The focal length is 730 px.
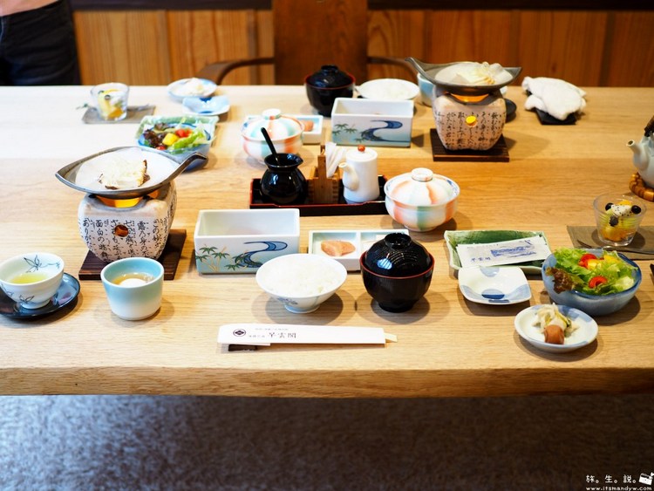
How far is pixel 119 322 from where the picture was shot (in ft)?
4.49

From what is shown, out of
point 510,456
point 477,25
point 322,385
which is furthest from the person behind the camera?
point 477,25

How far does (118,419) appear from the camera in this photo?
89.0 inches

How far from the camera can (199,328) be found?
1.35 metres

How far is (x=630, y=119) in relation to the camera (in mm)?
2293

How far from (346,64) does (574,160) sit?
120cm

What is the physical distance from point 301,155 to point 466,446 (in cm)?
97

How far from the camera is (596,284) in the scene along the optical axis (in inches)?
53.2

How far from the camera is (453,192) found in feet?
5.43

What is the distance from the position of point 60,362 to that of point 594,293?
958 mm

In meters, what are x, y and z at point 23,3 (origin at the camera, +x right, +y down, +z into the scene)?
(-1.22, -0.97, 2.94)

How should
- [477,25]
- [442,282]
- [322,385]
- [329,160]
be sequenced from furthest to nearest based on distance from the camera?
[477,25]
[329,160]
[442,282]
[322,385]

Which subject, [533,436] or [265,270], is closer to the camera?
[265,270]

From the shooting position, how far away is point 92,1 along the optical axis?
3.71 m

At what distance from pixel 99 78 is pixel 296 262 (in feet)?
9.54

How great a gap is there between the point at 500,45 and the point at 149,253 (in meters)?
2.86

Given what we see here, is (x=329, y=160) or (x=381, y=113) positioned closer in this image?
(x=329, y=160)

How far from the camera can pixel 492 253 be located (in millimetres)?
1551

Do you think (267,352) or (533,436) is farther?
(533,436)

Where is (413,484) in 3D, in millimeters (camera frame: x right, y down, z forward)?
(237, 653, 2006)

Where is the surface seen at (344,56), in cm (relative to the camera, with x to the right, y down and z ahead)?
(7, -76, 293)

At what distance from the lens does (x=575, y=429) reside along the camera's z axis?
221cm

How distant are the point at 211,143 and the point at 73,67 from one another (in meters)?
1.47
